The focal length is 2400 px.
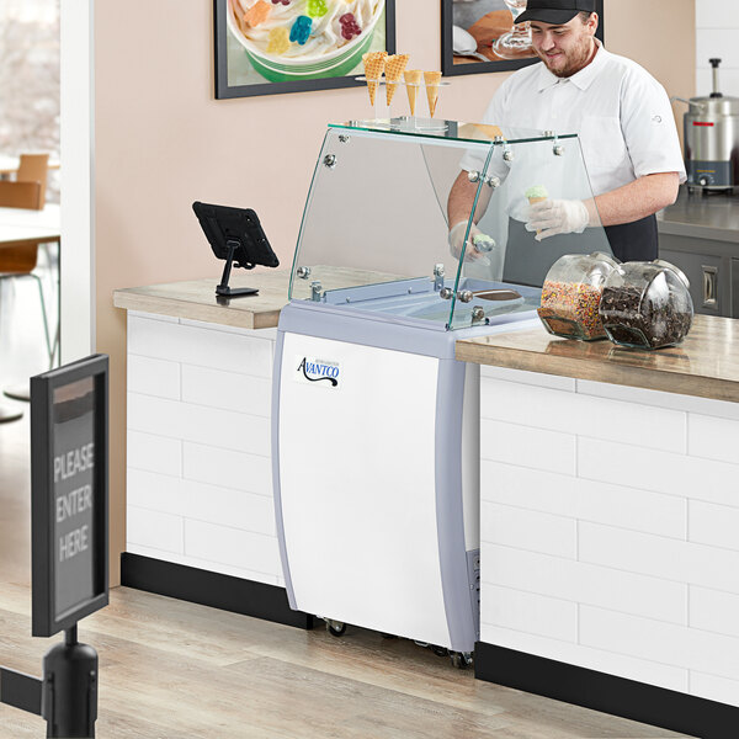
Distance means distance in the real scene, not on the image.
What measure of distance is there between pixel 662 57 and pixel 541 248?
3.53 m

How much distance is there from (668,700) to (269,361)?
1505 mm

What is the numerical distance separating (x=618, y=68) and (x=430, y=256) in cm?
80

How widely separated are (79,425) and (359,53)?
16.1 ft

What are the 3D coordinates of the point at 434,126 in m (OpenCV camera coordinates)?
(0.15, -0.56, 5.54)

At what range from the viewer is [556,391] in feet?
16.8

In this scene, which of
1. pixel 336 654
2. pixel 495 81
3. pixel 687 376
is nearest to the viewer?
pixel 687 376

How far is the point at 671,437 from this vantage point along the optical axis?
4876 mm

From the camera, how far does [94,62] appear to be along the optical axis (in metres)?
6.21

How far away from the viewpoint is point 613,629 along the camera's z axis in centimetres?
513

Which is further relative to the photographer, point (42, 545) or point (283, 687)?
point (283, 687)

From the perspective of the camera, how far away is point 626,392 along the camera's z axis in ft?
16.2

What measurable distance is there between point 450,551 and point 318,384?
522 mm

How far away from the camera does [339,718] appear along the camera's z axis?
518cm

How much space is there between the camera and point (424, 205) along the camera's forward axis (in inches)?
220

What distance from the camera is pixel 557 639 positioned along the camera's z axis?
5.29 meters

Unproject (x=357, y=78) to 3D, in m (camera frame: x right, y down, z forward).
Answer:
(-0.03, -0.86, 7.09)

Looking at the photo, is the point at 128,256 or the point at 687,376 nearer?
the point at 687,376

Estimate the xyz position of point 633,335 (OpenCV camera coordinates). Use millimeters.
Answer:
(545, -70, 4947)

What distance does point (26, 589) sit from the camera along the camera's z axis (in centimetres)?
657

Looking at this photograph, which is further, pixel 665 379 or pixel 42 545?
pixel 665 379

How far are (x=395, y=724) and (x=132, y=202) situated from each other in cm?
191

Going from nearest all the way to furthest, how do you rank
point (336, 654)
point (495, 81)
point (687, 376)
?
point (687, 376) < point (336, 654) < point (495, 81)
